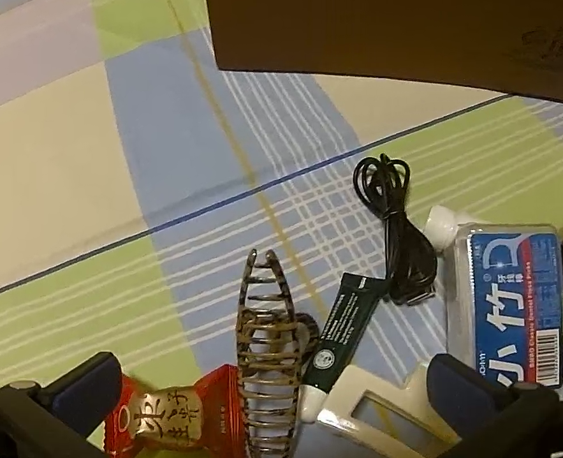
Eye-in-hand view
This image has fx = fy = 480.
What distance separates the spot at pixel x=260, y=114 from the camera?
It's roughly 0.316 m from the lens.
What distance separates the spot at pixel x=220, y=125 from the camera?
It's roughly 0.312 m from the lens.
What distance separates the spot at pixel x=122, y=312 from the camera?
It's roughly 0.246 m from the lens.
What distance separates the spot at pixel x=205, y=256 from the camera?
It's roughly 0.263 m from the lens.
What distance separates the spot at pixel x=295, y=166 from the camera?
It's roughly 0.294 m from the lens.
